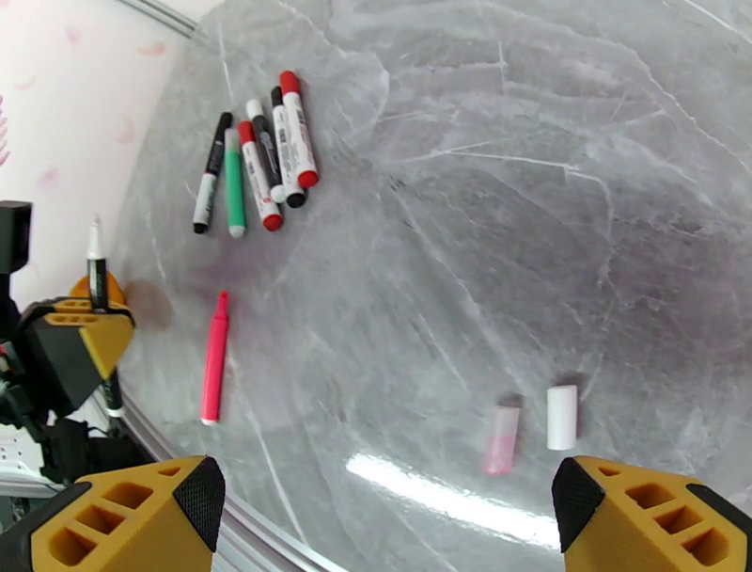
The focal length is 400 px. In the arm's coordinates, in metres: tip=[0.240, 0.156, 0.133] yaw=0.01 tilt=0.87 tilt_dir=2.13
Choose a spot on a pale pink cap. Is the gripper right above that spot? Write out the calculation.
Pale pink cap: pixel (500, 439)
Spot straight below the gripper: (514, 427)
Error right in the picture ≈ -0.007 m
Error up in the picture ≈ -0.007 m
Picture right, in the arm's axes = (cos(yaw), sin(yaw)) = (cos(0.01), sin(0.01)) = (1.000, 0.010)
Picture up, in the arm's axes = (-sin(yaw), cos(yaw)) = (-0.010, 1.000)
Move = error right * picture right + error up * picture up = -0.007 * (1.000, 0.010) + (-0.007) * (-0.010, 1.000) = (-0.007, -0.007) m
Goal = tip + move = (0.240, 0.156) + (-0.007, -0.007) = (0.233, 0.149) m
Distance to move = sqrt((-0.007)^2 + (-0.007)^2) = 0.010 m
Lined up (within 0.02 m)? 0.010 < 0.02, so yes
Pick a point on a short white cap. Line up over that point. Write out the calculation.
Short white cap: pixel (562, 418)
Spot straight below the gripper: (514, 427)
Error right in the picture ≈ 0.026 m
Error up in the picture ≈ 0.004 m
Picture right, in the arm's axes = (cos(yaw), sin(yaw)) = (cos(0.01), sin(0.01)) = (1.000, 0.010)
Picture up, in the arm's axes = (-sin(yaw), cos(yaw)) = (-0.010, 1.000)
Move = error right * picture right + error up * picture up = 0.026 * (1.000, 0.010) + 0.004 * (-0.010, 1.000) = (0.026, 0.004) m
Goal = tip + move = (0.240, 0.156) + (0.026, 0.004) = (0.266, 0.160) m
Distance to move = sqrt(0.026^2 + 0.004^2) = 0.026 m
Lined up already (within 0.02 m)? 0.026 >= 0.02, so no
